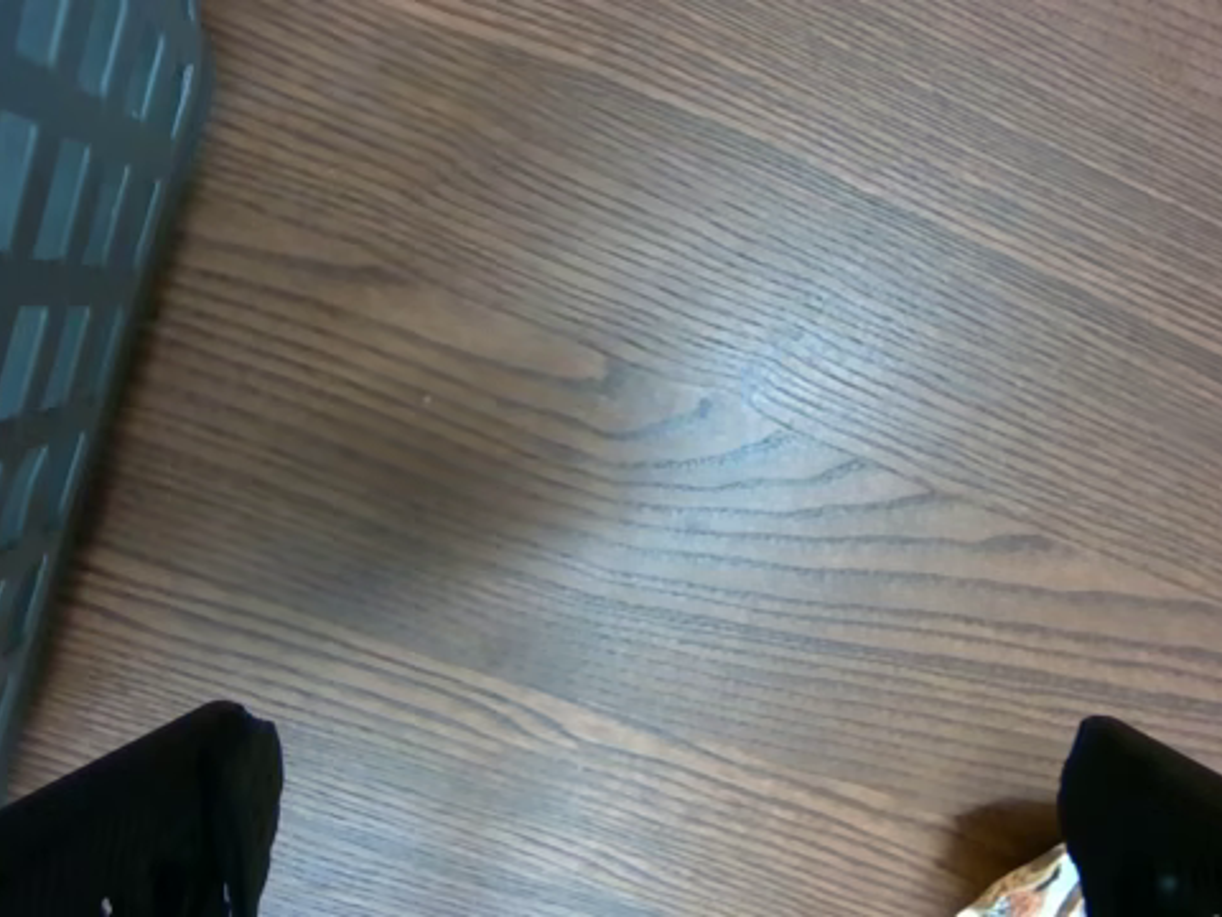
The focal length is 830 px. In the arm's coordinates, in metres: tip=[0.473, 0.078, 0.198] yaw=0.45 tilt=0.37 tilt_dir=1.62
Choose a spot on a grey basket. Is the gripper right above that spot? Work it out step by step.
Grey basket: pixel (24, 100)
Going straight down, the gripper lands at: (573, 490)
Gap right in the picture ≈ -0.105 m
Gap up in the picture ≈ 0.091 m
Picture right, in the arm's axes = (cos(yaw), sin(yaw)) = (cos(0.45), sin(0.45)) = (0.900, 0.435)
Picture up, in the arm's axes = (-sin(yaw), cos(yaw)) = (-0.435, 0.900)
Move = gap right × picture right + gap up × picture up = -0.105 × (0.900, 0.435) + 0.091 × (-0.435, 0.900) = (-0.134, 0.036) m
Target = tip + move = (0.473, 0.078) + (-0.134, 0.036) = (0.339, 0.114) m
Length of the move = √((-0.134)² + 0.036²) = 0.139 m
Lined up (within 0.02 m)? 0.139 ≥ 0.02, so no
